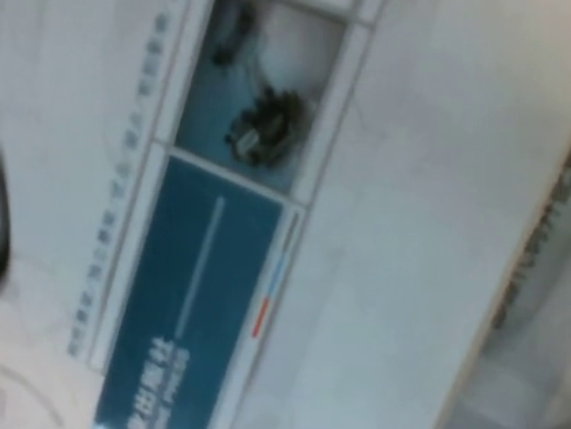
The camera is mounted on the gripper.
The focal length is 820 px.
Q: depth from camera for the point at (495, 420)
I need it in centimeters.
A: 13.2 cm.
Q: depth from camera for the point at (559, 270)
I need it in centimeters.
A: 12.6 cm.
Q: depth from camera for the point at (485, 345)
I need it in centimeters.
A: 13.2 cm.
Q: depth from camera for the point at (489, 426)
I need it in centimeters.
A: 13.2 cm.
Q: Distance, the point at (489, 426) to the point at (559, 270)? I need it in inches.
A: 1.1 in.
